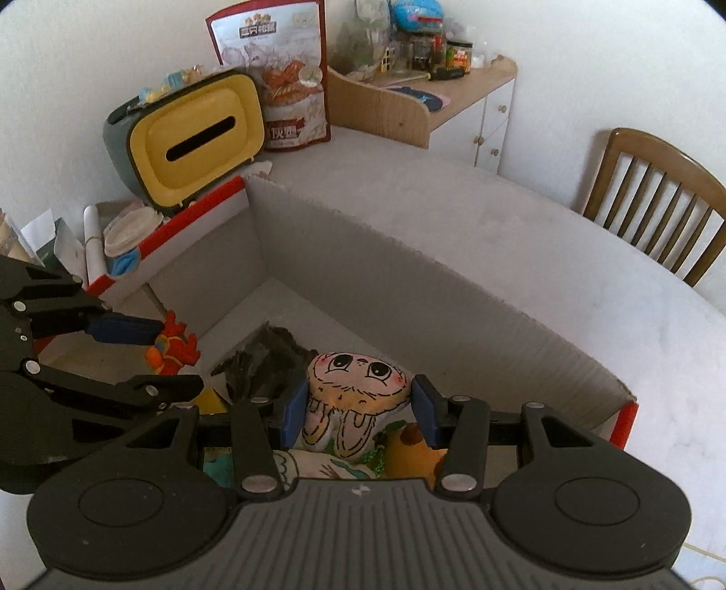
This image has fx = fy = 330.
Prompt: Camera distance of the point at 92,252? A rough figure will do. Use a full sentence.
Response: Seen from the camera, the point at 92,252 lies at a depth of 13 in.

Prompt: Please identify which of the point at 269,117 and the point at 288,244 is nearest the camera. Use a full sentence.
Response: Looking at the point at 269,117 and the point at 288,244, the camera sits closer to the point at 288,244.

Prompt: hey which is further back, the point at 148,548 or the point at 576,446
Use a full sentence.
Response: Between the point at 148,548 and the point at 576,446, the object deeper in the scene is the point at 576,446.

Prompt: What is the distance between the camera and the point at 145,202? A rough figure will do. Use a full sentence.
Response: The z-distance from the camera to the point at 145,202 is 14 in.

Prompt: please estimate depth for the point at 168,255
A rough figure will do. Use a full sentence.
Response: The depth of the point at 168,255 is 8 in.

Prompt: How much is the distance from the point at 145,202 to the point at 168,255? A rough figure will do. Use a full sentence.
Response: From the point at 145,202 to the point at 168,255 it is 9 in.

